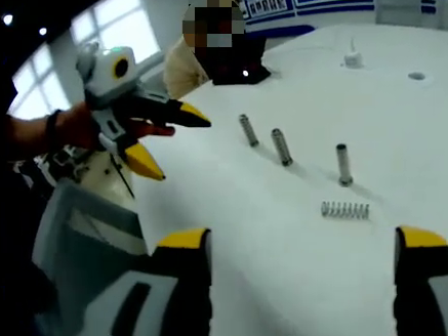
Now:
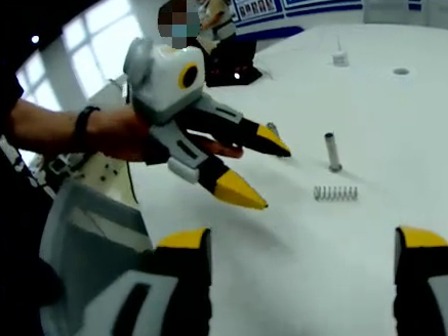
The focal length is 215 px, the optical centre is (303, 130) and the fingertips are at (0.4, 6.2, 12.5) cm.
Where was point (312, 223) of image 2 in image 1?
[317, 241]
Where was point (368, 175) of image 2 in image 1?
[379, 188]
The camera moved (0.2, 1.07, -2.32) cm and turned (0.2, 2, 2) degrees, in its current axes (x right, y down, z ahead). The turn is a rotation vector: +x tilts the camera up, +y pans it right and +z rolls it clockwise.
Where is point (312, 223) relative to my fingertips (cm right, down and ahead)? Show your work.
In image 1: (317, 241)
Lens distortion: too large to triangulate
Estimated depth ≈ 22.2 cm
Right of the camera ≈ 0.9 cm
Down from the camera ≈ 10.4 cm
From the fingertips = (right, down, depth) − fingertips = (0.9, 10.4, 22.2) − (0.4, 6.2, 12.5) = (0.5, 4.2, 9.7) cm
Is that point where the fingertips would close? no
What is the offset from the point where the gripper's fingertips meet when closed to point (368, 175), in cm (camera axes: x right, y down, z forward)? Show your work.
In image 1: (379, 188)
Lens distortion: too large to triangulate
Estimated depth ≈ 25.8 cm
Right of the camera ≈ 8.1 cm
Down from the camera ≈ 5.7 cm
From the fingertips = (right, down, depth) − fingertips = (8.1, 5.7, 25.8) − (0.4, 6.2, 12.5) = (7.7, -0.5, 13.3) cm
Is that point where the fingertips would close? no
